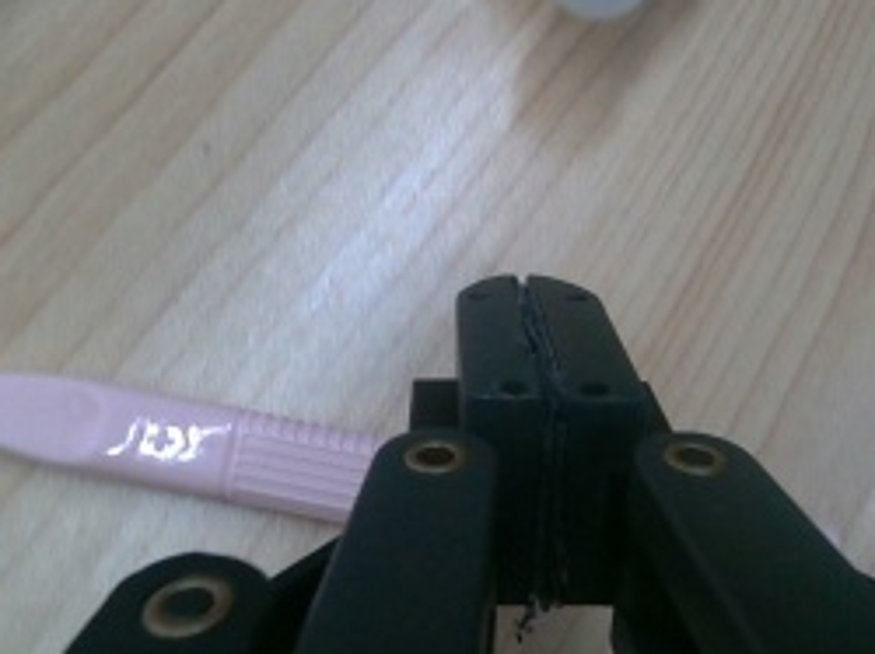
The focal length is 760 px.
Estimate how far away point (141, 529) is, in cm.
10.6
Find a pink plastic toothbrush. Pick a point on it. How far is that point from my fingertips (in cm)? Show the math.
Where the fingertips would meet: at (540, 367), depth ≈ 11.2 cm
Pink plastic toothbrush: at (64, 428), depth ≈ 10.8 cm
Forward = object depth - fingertip depth = 10.8 - 11.2 = -0.4 cm
Right of the fingertips ≈ -6.8 cm
Down from the fingertips ≈ 0.9 cm
Straight-line distance = √(forward² + right² + down²) = √((-0.4)² + (-6.8)² + 0.9²) = 6.9 cm
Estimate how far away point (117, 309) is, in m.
0.113
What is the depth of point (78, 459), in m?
0.107
